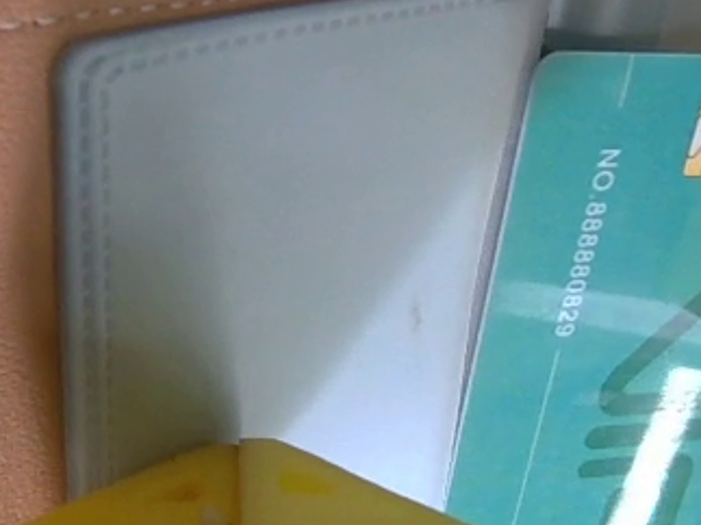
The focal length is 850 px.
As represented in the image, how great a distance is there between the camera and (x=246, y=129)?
7.7 centimetres

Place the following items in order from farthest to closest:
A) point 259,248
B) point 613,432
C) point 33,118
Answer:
point 613,432 > point 259,248 > point 33,118

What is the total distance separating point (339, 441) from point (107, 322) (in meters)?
0.041

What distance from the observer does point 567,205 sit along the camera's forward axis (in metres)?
0.112

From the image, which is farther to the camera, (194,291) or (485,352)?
(485,352)

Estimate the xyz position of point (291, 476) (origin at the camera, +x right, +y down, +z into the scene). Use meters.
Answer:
(-0.006, 0.021, 0.084)

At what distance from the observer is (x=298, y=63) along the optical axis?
0.078 m

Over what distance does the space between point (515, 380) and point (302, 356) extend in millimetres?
40

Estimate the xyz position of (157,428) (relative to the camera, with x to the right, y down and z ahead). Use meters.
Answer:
(-0.019, 0.017, 0.085)

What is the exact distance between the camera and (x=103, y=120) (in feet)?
0.217

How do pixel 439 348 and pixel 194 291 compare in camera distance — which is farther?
pixel 439 348

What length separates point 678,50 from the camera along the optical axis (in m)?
0.130

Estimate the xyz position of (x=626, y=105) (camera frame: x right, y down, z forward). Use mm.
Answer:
(33, -19, 107)

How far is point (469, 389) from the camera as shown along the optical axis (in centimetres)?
12.2

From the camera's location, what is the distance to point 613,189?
0.112m

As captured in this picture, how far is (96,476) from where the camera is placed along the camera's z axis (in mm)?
82

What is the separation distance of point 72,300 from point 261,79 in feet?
0.086

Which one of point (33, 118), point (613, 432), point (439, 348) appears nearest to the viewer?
point (33, 118)

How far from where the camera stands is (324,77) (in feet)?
0.267

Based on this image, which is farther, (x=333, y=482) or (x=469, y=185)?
(x=469, y=185)

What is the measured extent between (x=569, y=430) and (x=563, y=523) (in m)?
0.018
